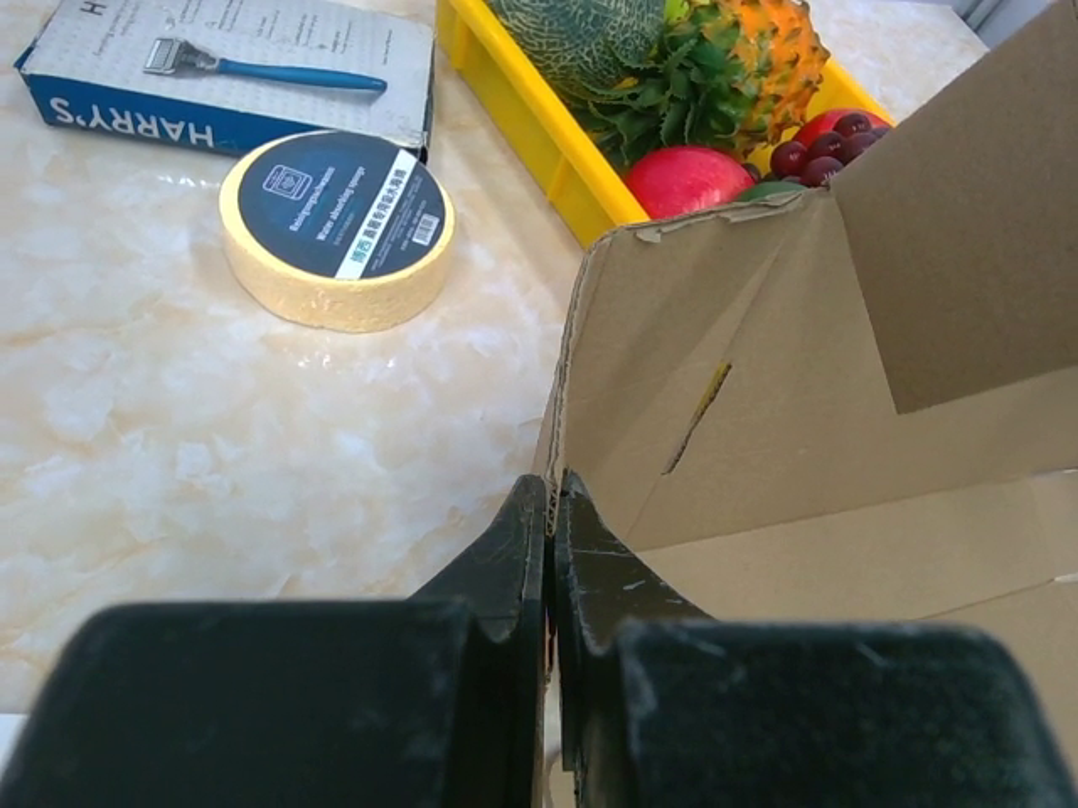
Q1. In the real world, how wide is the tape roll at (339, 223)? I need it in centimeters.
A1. Approximately 10.2 cm.

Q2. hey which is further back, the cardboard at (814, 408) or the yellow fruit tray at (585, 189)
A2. That would be the yellow fruit tray.

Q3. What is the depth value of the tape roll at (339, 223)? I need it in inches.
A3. It's roughly 12.0 in from the lens.

